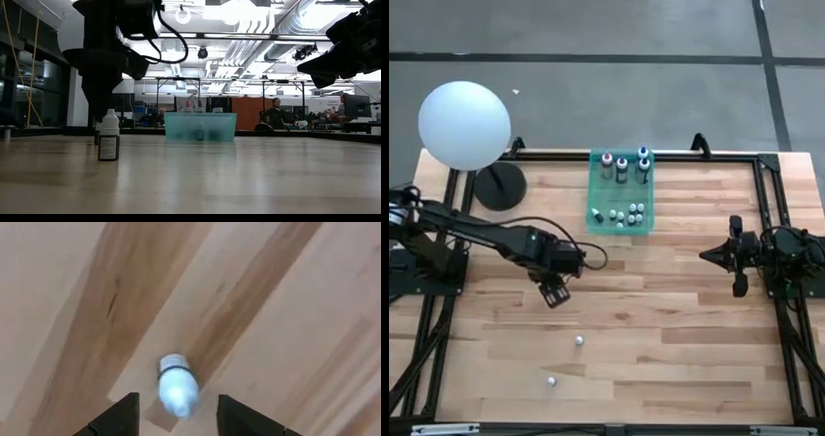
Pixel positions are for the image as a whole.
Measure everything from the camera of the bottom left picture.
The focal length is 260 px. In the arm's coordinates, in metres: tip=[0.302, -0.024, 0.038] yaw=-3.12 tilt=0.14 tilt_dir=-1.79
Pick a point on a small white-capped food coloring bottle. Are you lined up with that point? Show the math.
Small white-capped food coloring bottle: at (177, 385)
Going straight down, the gripper lands at: (183, 407)
Gap right in the image ≈ -0.003 m
Gap up in the image ≈ 0.010 m
Image right, in the arm's axes = (cos(yaw), sin(yaw)) = (cos(-3.12), sin(-3.12)) = (-1.000, -0.022)
Image up, in the arm's axes = (-sin(yaw), cos(yaw)) = (0.022, -1.000)
Move = gap right * image right + gap up * image up = -0.003 * (-1.000, -0.022) + 0.010 * (0.022, -1.000) = (0.003, -0.010) m
New position = tip + move = (0.302, -0.024) + (0.003, -0.010) = (0.305, -0.034) m
Distance to move = sqrt(0.003^2 + (-0.010)^2) = 0.010 m
Lined up (within 0.02 m)? 0.010 < 0.02, so yes
